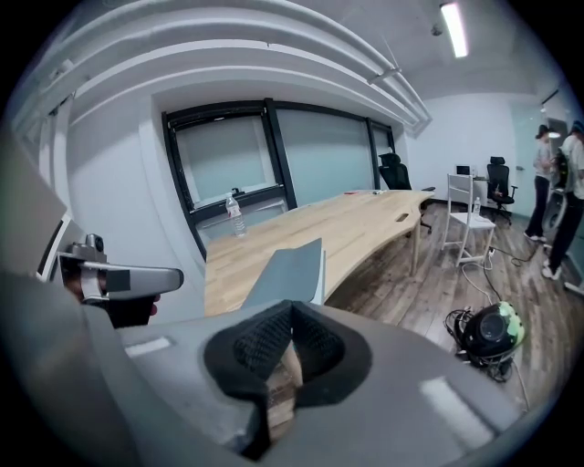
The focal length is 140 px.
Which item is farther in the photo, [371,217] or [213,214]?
[213,214]

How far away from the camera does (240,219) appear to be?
0.682 meters

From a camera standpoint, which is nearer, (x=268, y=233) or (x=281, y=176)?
(x=268, y=233)

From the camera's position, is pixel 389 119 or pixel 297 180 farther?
pixel 389 119

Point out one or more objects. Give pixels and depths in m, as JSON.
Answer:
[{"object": "notebook", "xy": [287, 269], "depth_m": 0.304}]

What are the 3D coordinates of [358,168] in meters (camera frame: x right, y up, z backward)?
(0.966, 0.977, -1.834)

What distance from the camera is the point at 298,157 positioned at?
4.452 feet

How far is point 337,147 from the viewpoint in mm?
1575

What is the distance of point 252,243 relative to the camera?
0.561m

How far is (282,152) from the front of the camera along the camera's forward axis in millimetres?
1167

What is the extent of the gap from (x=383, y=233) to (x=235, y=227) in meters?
0.656

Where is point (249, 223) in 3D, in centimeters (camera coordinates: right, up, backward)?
(-41.1, 10.1, -126.3)

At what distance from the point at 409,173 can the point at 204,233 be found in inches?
139.84

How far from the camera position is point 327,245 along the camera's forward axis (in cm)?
40.9

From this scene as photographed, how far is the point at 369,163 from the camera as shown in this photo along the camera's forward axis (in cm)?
195.0

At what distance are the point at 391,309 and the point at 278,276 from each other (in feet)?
3.395

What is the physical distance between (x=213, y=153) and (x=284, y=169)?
0.637 metres

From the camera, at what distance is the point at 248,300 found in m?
0.233
